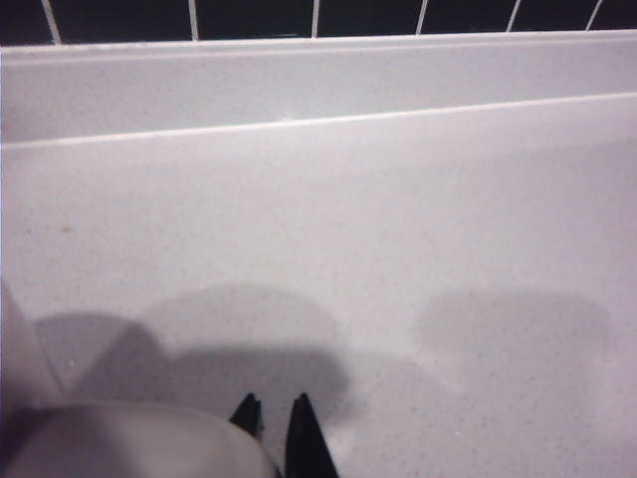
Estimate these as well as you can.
Q1. point (344,130) vs point (223,246), which is further away
A1. point (344,130)

Q2. What's the length of the vector from point (344,130) to point (493,338)?
A2. 0.184 m

Q3. Depth to point (511,25), please.
A3. 0.344 m

Q4. By how much does the camera's distance to point (492,95) exceed its distance to point (493,338)?
A4. 0.159 m

Q5. which of point (25,73) and point (479,443) does the camera see from farther away
A5. point (25,73)

Q6. Between point (492,95) and point (511,25), what's the distance?
A6. 0.051 m

Q7. What distance is there between point (479,443) and point (223,246)?
A7. 0.147 m

